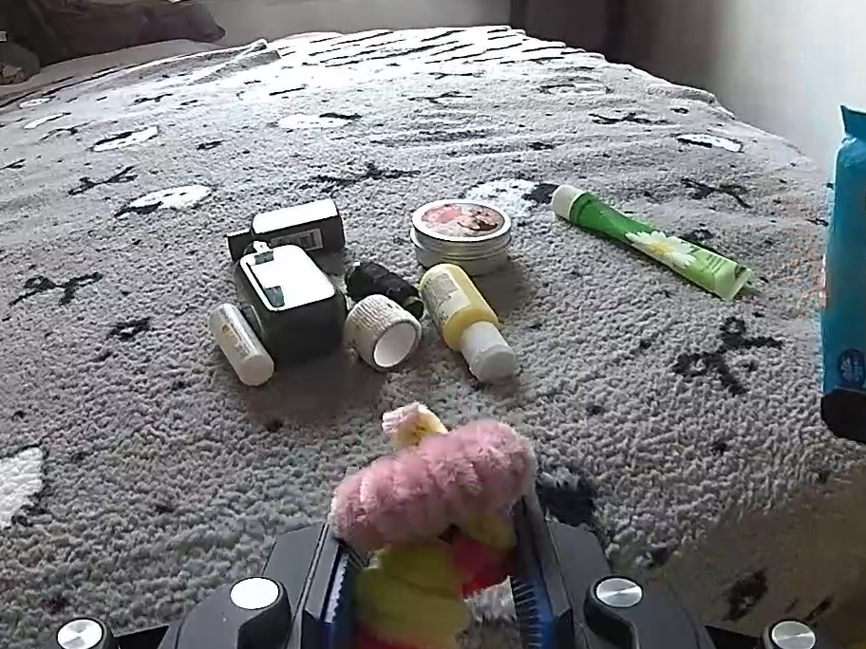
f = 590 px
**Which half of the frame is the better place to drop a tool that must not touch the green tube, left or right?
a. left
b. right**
a

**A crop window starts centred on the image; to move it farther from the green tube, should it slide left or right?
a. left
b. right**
a

